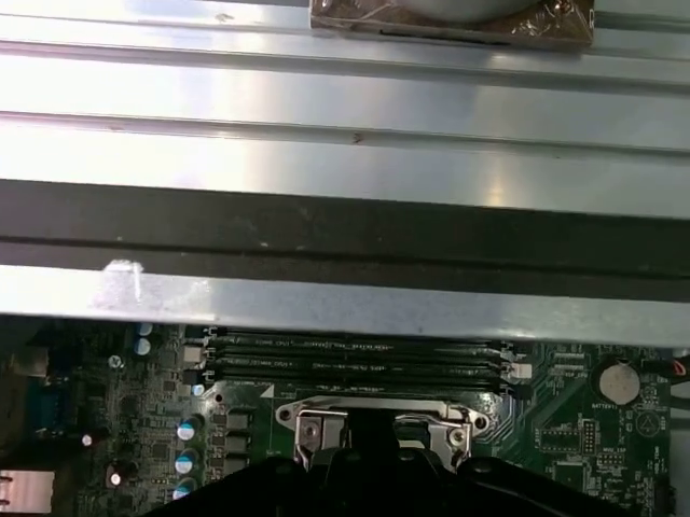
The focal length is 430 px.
- Camera-to-pixel x=125, y=30 range?
- 23.6 centimetres
- How much larger is the depth of pixel x=67, y=131 than that of pixel x=464, y=227?
- 17.5 centimetres
- How far away from the viewer does pixel x=61, y=121 sit?
- 23.4 centimetres
